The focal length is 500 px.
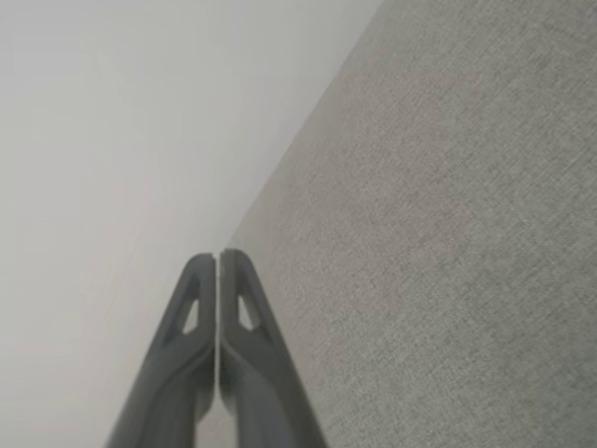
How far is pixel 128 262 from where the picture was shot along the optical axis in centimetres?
71.6

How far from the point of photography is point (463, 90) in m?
0.255

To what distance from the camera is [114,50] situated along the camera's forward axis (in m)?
0.528

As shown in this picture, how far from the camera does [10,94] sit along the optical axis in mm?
522

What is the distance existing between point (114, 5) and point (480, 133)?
430 mm

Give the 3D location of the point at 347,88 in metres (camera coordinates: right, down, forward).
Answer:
(0.035, -0.099, 0.370)

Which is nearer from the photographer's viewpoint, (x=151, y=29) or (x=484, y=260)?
(x=484, y=260)

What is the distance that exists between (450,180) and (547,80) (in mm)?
56

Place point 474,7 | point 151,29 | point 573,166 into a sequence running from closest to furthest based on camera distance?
point 573,166, point 474,7, point 151,29

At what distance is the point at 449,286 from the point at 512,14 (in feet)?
0.430

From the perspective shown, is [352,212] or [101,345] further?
[101,345]

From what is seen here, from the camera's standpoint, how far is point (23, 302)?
2.323 ft

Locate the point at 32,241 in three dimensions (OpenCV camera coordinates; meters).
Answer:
(-0.367, 0.028, 0.650)

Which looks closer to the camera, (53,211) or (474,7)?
(474,7)

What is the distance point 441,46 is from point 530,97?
0.270 feet

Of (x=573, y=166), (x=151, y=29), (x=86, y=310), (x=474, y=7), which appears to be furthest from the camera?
(x=86, y=310)

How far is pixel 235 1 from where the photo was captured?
53.6cm

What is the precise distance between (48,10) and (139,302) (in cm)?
45.7

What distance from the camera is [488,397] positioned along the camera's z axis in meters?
0.194

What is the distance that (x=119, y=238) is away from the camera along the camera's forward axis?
686 mm

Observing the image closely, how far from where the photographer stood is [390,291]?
0.820 feet

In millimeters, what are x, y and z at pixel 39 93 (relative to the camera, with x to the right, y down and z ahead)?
(-299, -150, 531)

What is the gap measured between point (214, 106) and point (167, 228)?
19.7 centimetres
